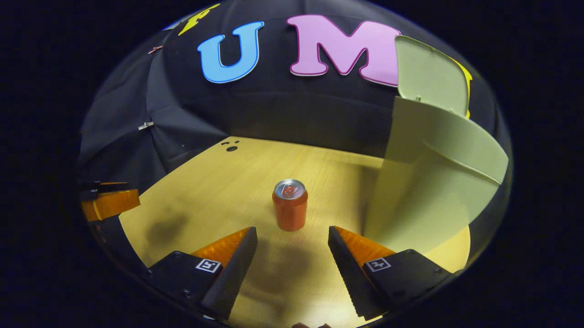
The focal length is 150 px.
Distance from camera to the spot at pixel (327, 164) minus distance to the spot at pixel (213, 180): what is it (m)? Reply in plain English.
Relative to the spot at pixel (213, 180), the spot at pixel (327, 164) is further back by 0.072m.
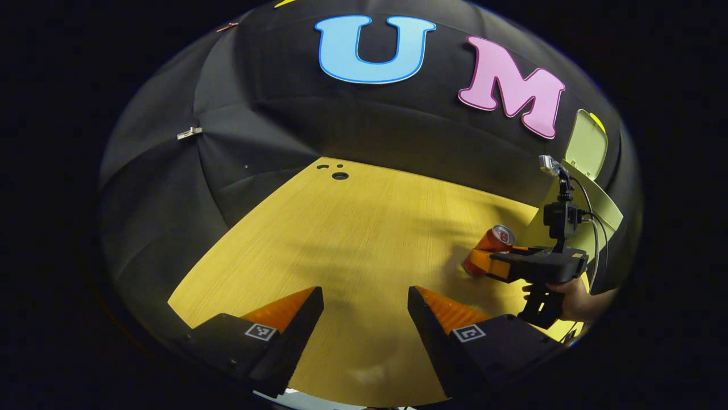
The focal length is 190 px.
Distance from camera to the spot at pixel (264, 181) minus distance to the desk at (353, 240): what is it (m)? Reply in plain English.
Relative to the desk at (353, 240), the spot at pixel (264, 181) is further back by 0.286m.
